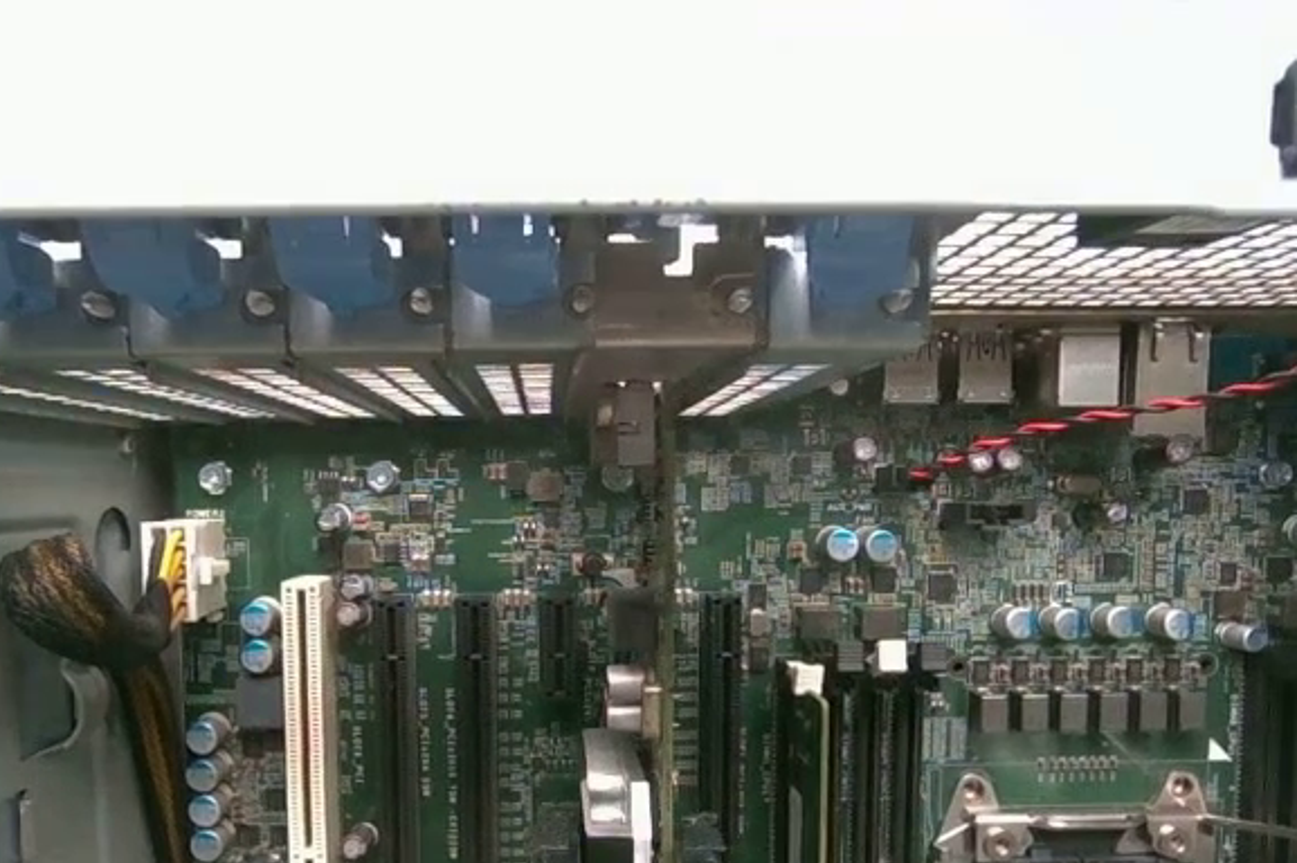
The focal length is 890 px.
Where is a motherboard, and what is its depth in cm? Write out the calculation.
Location: (960, 675)
Edge pixels: (185, 635), (1241, 716)
Apparent size = sqrt((1241 - 185)^2 + (716 - 635)^2) = 1059 px
Real size ≈ 27.4 cm
Distance from the camera = focal length * real size / apparent size = 890 * 27.4 / 1059 = 23.0 cm
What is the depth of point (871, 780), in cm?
22.5
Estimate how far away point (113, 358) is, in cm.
11.5
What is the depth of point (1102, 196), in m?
0.073
